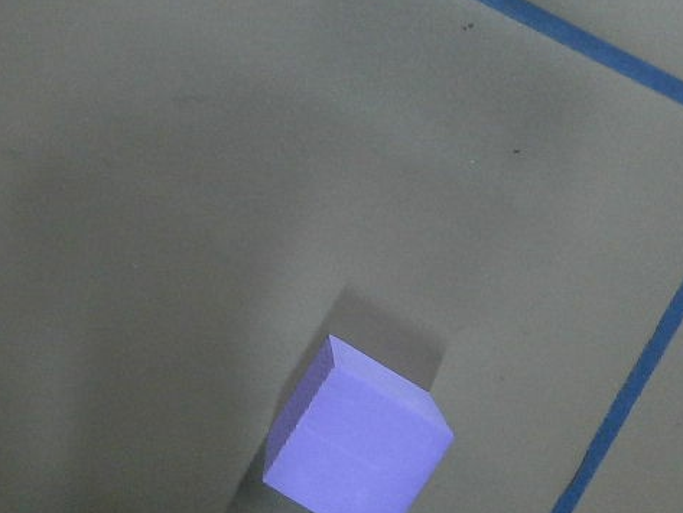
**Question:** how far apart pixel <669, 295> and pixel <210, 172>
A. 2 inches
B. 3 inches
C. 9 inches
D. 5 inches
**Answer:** C.

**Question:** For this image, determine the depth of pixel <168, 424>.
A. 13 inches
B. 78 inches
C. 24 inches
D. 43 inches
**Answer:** A.

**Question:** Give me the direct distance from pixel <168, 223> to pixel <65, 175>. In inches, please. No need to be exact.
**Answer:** 2 inches

